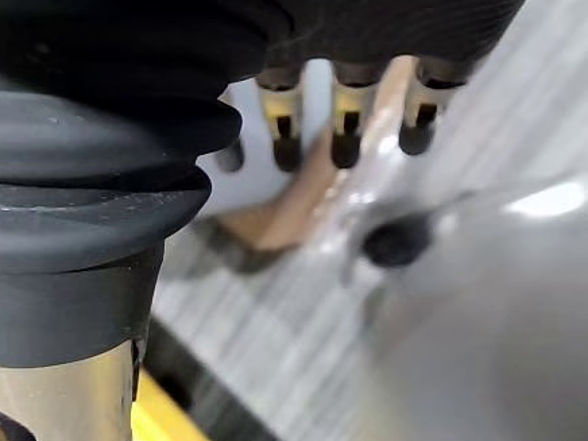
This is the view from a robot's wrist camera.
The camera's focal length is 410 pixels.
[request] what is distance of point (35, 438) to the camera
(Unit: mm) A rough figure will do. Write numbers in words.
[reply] Seventy-three millimetres
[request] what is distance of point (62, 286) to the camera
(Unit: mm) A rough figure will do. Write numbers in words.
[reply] Sixty-two millimetres
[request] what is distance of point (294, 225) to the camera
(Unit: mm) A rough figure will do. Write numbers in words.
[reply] Five hundred ninety-six millimetres
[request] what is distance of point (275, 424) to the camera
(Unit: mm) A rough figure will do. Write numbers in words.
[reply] Six hundred fifty-three millimetres
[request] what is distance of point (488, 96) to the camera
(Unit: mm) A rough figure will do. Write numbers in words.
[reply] Five hundred forty millimetres
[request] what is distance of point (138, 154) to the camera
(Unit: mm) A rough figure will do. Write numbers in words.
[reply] Fifty-six millimetres
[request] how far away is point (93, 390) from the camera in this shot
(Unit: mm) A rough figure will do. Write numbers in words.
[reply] Seventy-five millimetres
